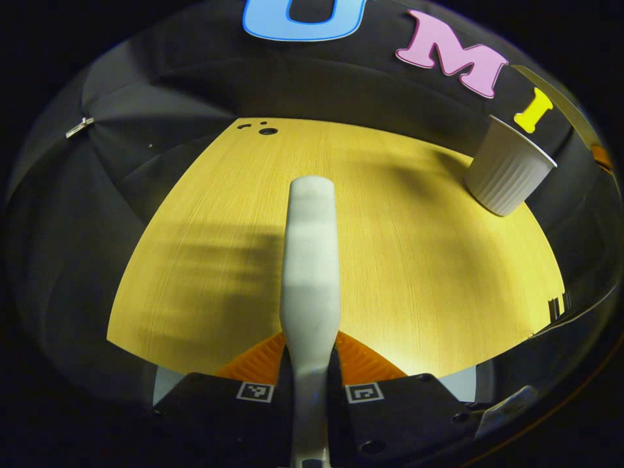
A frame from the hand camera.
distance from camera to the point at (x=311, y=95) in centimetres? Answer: 51.0
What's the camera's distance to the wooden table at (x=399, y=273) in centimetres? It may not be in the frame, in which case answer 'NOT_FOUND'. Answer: 27.5
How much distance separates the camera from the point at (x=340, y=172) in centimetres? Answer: 42.0
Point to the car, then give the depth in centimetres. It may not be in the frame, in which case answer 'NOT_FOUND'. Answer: NOT_FOUND
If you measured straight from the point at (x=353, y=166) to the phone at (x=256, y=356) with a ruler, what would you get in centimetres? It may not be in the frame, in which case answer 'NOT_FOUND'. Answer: NOT_FOUND
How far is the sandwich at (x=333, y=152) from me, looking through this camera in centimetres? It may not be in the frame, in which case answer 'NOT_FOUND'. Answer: NOT_FOUND
